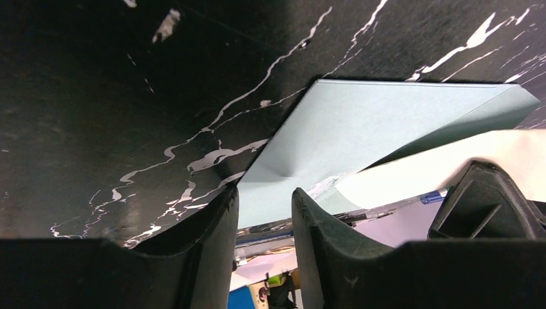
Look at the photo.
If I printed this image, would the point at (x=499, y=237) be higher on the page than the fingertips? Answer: no
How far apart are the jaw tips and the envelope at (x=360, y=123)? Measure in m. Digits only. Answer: 0.062
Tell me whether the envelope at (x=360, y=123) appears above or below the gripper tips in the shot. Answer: above
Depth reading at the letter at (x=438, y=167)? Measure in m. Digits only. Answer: 0.177
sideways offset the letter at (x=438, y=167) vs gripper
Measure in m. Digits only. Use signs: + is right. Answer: +0.111
